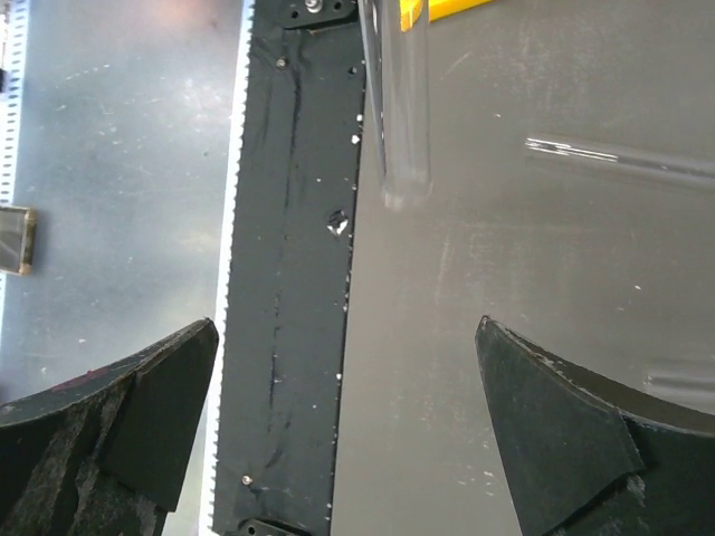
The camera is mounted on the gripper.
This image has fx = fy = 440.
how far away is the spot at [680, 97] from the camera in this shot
Around 25.3 centimetres.

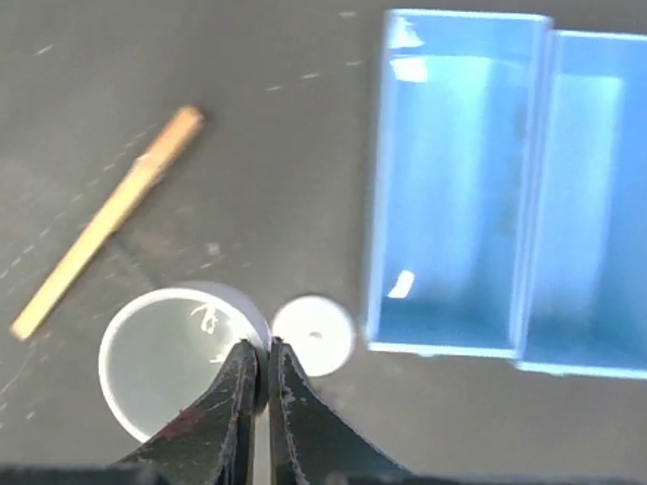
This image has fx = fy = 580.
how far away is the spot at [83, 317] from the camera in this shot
Around 35.7 centimetres.

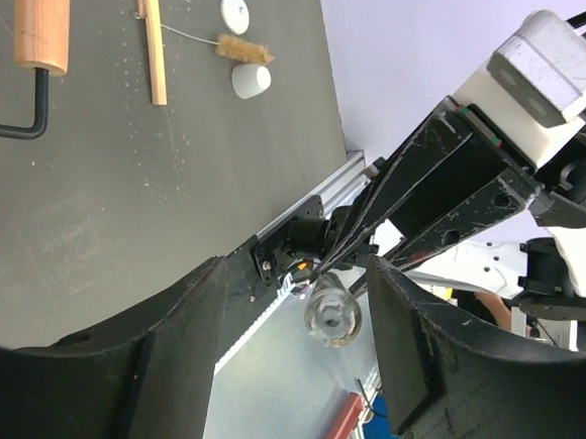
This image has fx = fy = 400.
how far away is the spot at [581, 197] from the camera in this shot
Around 27.3 centimetres.

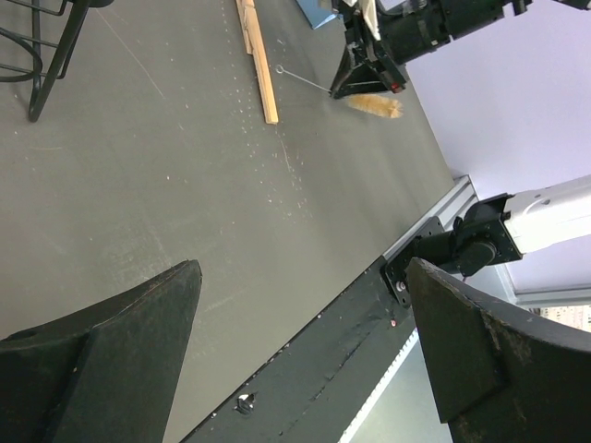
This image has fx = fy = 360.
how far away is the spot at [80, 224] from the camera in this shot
Around 26.1 centimetres.

